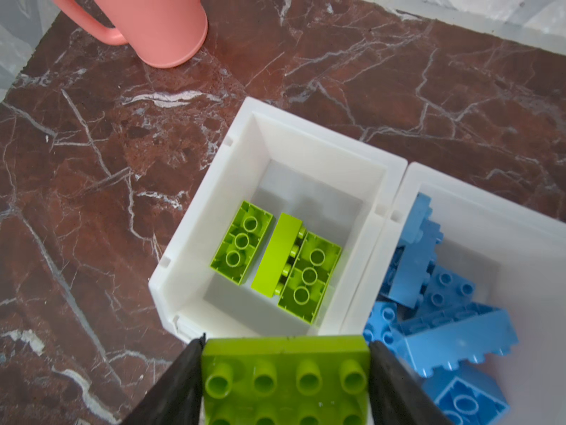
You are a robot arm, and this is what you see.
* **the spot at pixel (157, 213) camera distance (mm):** 254
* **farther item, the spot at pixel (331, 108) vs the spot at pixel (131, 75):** spot at pixel (131, 75)
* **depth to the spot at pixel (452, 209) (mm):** 156
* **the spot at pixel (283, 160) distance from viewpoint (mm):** 234
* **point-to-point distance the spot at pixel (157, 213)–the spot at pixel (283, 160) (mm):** 143
